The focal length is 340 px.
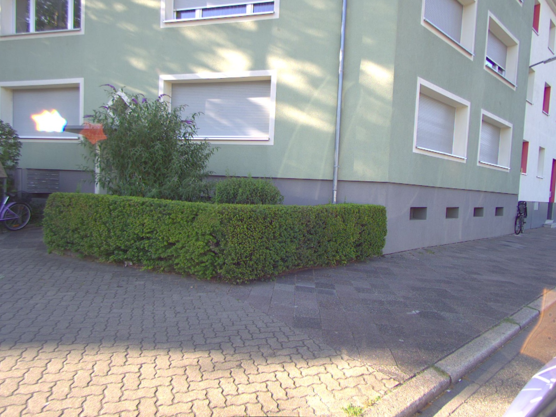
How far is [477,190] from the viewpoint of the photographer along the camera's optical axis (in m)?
11.1

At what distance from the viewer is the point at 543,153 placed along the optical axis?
17519mm

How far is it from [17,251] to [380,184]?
7117 millimetres

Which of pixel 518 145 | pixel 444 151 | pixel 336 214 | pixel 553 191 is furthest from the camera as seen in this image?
pixel 553 191

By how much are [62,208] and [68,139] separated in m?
5.14

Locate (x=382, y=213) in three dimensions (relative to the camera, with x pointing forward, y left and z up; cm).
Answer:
(723, -216, -10)

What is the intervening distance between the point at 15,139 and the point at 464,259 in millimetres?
12643

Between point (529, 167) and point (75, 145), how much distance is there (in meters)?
17.9

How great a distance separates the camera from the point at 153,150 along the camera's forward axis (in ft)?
20.1

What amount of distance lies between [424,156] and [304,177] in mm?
3067

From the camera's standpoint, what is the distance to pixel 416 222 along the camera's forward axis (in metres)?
8.70

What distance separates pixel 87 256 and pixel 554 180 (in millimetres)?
23117

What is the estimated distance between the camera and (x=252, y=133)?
8.74 metres

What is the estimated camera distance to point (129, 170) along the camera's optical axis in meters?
6.22

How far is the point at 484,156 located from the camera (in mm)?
12110

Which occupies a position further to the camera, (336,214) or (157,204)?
(336,214)

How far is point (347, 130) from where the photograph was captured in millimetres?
7798

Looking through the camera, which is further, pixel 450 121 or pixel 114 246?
pixel 450 121

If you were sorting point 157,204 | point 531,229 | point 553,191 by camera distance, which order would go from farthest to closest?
1. point 553,191
2. point 531,229
3. point 157,204

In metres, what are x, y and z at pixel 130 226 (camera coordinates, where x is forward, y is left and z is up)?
(5.14, 2.22, -0.27)

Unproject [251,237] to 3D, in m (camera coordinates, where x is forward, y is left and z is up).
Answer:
(4.84, 0.38, -0.39)

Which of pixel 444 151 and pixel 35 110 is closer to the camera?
pixel 444 151

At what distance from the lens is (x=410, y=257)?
764cm
